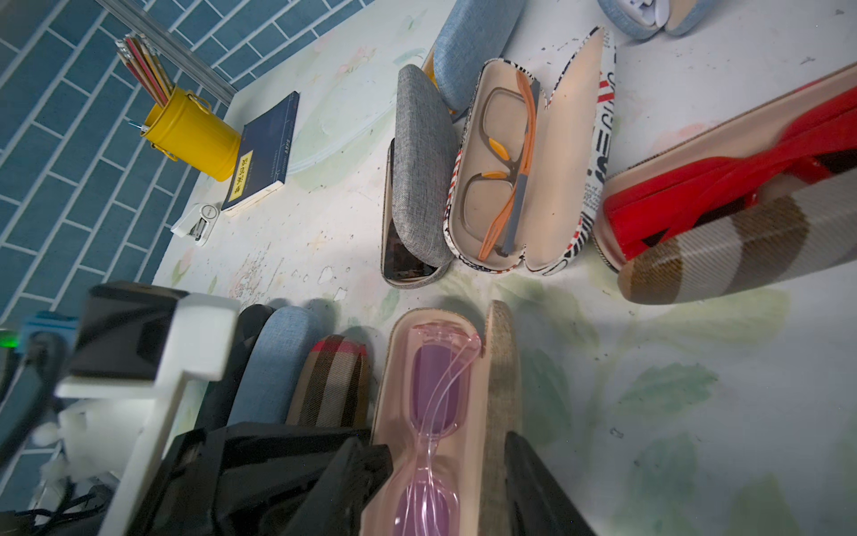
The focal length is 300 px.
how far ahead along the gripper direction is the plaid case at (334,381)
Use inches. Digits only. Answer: 4.1
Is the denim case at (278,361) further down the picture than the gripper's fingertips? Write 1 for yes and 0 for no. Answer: 0
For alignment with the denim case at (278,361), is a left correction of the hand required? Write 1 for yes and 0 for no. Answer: 1
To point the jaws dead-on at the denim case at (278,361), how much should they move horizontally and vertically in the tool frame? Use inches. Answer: 5.2 to the left, 3.4 down
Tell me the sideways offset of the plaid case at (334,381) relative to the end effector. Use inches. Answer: 2.9 to the left
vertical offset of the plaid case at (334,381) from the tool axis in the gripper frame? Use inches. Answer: 2.9 down
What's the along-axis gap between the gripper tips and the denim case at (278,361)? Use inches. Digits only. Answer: 5.3
